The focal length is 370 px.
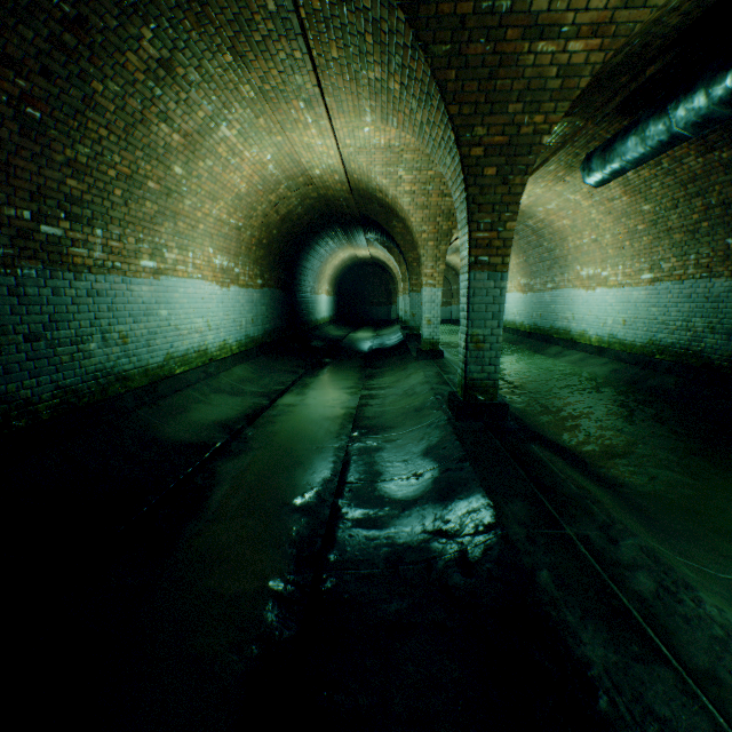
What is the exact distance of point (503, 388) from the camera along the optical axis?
7.72 m

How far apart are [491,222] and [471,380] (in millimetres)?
1849

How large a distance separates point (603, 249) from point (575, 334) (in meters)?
2.71

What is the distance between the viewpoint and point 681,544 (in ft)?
8.68

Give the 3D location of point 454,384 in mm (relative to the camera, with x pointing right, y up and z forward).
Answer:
(1585, -337, 6543)

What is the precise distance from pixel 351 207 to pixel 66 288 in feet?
27.8

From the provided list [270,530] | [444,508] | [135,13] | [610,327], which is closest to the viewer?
[444,508]

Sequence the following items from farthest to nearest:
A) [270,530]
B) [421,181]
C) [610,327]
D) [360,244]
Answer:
1. [360,244]
2. [610,327]
3. [421,181]
4. [270,530]

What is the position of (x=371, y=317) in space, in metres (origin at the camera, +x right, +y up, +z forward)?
(0.41, 3.91, 29.44)

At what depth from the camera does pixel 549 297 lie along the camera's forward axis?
1328 cm

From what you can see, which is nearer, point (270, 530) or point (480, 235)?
point (270, 530)

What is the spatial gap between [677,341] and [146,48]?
9826 millimetres

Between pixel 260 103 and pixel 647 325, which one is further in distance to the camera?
pixel 647 325

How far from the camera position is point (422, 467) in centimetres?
376

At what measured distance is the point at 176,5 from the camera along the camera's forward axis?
354 cm

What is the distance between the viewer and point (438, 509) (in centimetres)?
296

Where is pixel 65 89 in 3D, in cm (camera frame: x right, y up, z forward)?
(-291, 268, 355)

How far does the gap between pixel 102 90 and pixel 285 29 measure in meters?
2.03

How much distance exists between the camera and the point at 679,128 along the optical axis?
14.1 feet

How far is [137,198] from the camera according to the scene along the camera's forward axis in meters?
5.07

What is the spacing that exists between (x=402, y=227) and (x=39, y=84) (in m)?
10.6

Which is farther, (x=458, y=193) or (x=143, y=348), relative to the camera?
(x=143, y=348)

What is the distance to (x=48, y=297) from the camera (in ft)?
12.8
